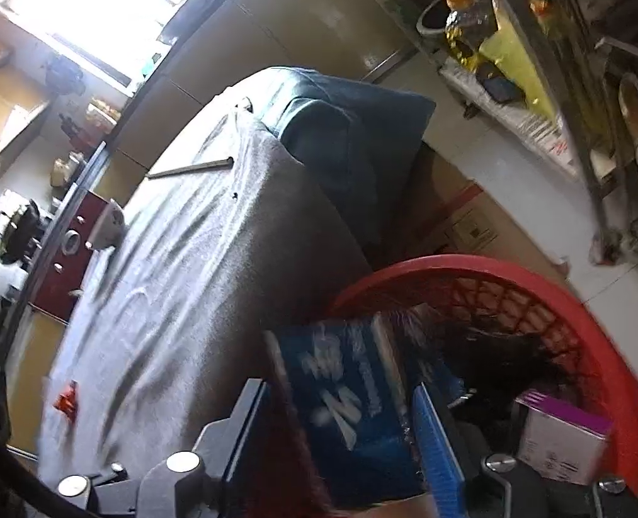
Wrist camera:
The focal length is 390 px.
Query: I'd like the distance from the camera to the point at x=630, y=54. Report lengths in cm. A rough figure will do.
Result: About 26 centimetres.
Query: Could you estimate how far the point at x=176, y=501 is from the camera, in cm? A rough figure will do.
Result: About 6 centimetres.
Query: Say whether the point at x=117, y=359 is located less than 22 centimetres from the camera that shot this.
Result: No.
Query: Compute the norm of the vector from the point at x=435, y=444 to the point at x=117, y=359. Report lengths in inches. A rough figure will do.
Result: About 16 inches.
